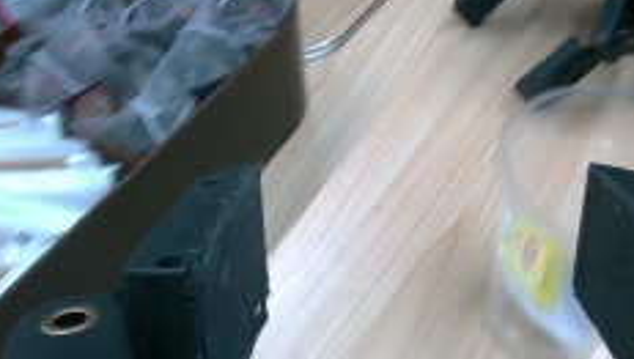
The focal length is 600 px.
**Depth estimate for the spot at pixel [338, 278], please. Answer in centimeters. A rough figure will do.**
26 centimeters, roughly.

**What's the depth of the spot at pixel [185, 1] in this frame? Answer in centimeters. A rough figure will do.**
The depth is 29 centimeters.

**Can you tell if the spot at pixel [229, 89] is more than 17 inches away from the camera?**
No.

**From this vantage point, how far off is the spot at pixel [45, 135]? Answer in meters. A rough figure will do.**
0.25 meters or so.

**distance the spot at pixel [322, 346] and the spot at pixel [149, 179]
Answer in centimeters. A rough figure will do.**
approx 9 centimeters

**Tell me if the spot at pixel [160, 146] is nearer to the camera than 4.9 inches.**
No.

